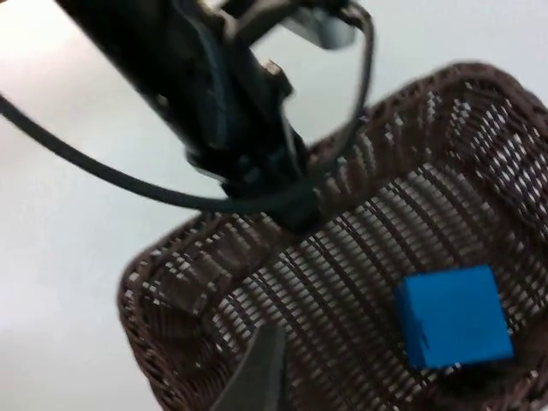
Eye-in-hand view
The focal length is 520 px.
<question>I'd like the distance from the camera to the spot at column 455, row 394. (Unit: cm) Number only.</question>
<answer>36.3</answer>
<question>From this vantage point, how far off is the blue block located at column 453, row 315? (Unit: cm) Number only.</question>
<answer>34.6</answer>
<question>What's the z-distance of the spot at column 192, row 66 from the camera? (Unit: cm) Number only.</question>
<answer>24.3</answer>
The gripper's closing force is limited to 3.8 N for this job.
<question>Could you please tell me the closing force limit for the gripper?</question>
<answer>The gripper's closing force is limited to 3.8 N.</answer>
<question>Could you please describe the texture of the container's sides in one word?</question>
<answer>Woven</answer>
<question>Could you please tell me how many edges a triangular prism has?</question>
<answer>A triangular prism has nine edges.</answer>
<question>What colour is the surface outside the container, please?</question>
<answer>The surface outside the container is white or very pale grey.</answer>
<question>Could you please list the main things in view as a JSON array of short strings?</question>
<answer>["basket", "blue block", "black gripper", "black cable", "white surface"]</answer>
